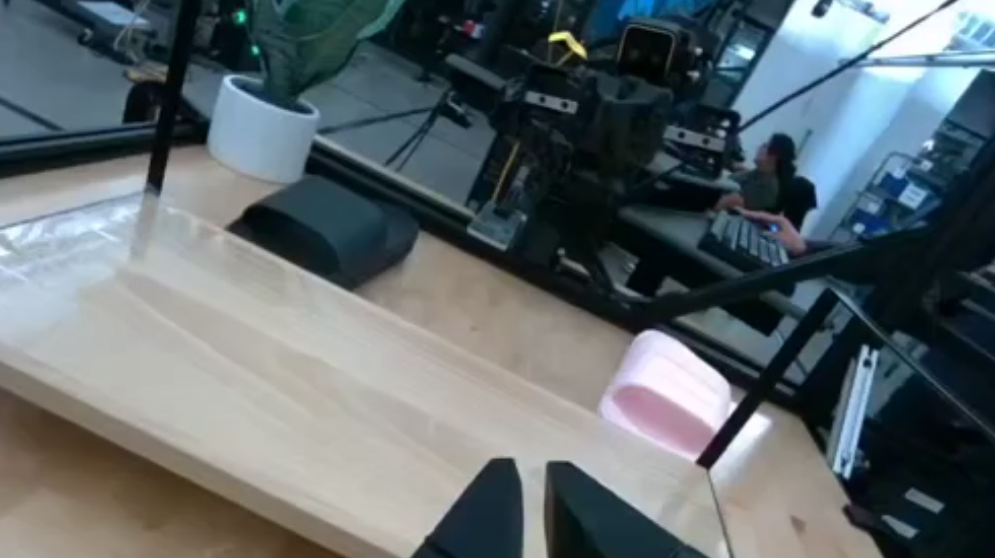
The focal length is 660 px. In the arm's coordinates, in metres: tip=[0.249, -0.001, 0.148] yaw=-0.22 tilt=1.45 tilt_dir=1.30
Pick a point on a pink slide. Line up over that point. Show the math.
Pink slide: at (667, 400)
Where the gripper would land: below the image
Offset right in the image ≈ 0.201 m
Offset up in the image ≈ 0.343 m
Image right, in the arm's axes = (cos(yaw), sin(yaw)) = (cos(-0.22), sin(-0.22)) = (0.976, -0.218)
Image up, in the arm's axes = (-sin(yaw), cos(yaw)) = (0.218, 0.976)
Move = offset right × image right + offset up × image up = 0.201 × (0.976, -0.218) + 0.343 × (0.218, 0.976) = (0.271, 0.291) m
Target = tip + move = (0.249, -0.001) + (0.271, 0.291) = (0.520, 0.290) m
Length of the move = √(0.271² + 0.291²) = 0.398 m
Already lined up (within 0.02 m)? 0.398 ≥ 0.02, so no
